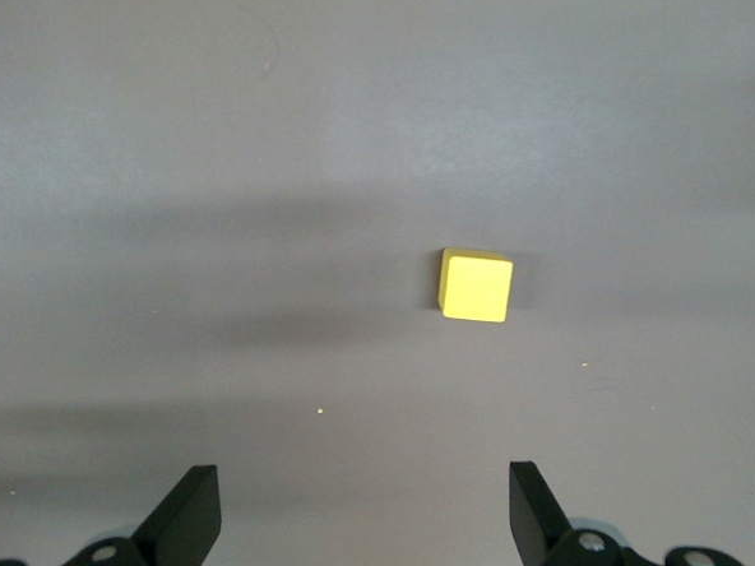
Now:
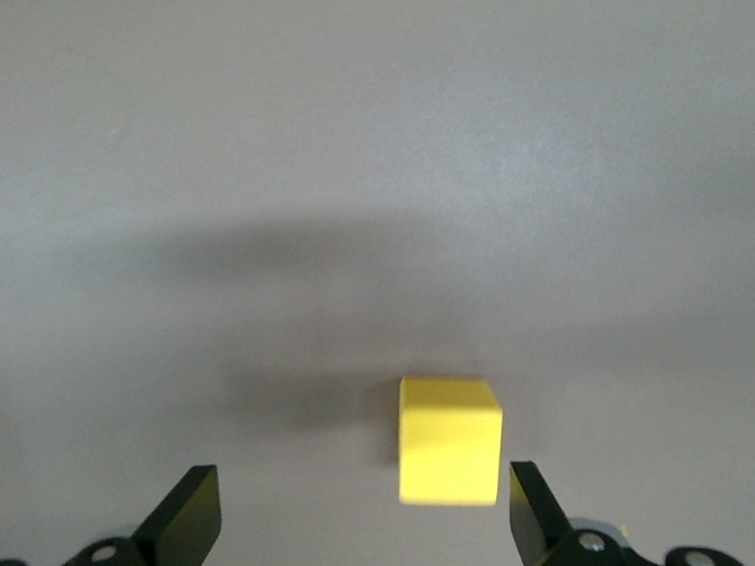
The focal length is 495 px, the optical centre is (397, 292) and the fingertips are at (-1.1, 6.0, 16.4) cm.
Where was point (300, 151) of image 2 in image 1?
[389, 87]
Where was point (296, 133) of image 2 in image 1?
[388, 74]
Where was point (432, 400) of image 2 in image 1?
[466, 255]
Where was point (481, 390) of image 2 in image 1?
[499, 255]
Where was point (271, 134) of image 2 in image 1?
[370, 74]
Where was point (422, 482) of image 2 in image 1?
[458, 305]
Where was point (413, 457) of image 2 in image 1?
[453, 288]
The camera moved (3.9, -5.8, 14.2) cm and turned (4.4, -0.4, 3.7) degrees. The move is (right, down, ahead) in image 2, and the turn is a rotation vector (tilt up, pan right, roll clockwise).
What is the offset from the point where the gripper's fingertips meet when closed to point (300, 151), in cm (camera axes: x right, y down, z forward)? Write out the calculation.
Same point in image 1: (389, 87)
Lens distortion: small
With the camera's turn undone = (389, 87) rotated by (-4.4, 0.4, -3.7) degrees = (381, 131)
Parallax in x = 381 - 300 = 81 px
Pixels from centre = 381 - 397 = -16 px
Depth = (focal length × move right - pixels from centre × move ahead) / parallax = (495 × 3.9 - (-16) × 14.2) / 81 = (1930.5 - (-227.2)) / 81 = 2157.7 / 81 = 26.6 cm
Right of the camera = (x - centre x) × depth / focal length = (300 - 397) × 26.6 / 495 = -5.2 cm
Down from the camera = (y - centre y) × depth / focal length = (151 - 292) × 26.6 / 495 = -7.6 cm
Offset = (right, down, depth) - fingertips = (-5.2, -7.6, 26.6) - (-1.1, 6.0, 16.4) = (-4.1, -13.6, 10.2) cm
Between the fingers? no
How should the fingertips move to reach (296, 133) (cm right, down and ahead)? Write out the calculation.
Same point in image 1: (388, 74)
Lens distortion: small
With the camera's turn undone = (388, 74) rotated by (-4.4, 0.4, -3.7) degrees = (379, 119)
Parallax in x = 379 - 296 = 83 px
Pixels from centre = 379 - 397 = -18 px
Depth = (focal length × move right - pixels from centre × move ahead) / parallax = (495 × 3.9 - (-18) × 14.2) / 83 = (1930.5 - (-255.6)) / 83 = 2186.1 / 83 = 26.3 cm
Right of the camera = (x - centre x) × depth / focal length = (296 - 397) × 26.3 / 495 = -5.4 cm
Down from the camera = (y - centre y) × depth / focal length = (133 - 292) × 26.3 / 495 = -8.4 cm
Offset = (right, down, depth) - fingertips = (-5.4, -8.4, 26.3) - (-1.1, 6.0, 16.4) = (-4.3, -14.4, 9.9) cm
Between the fingers? no
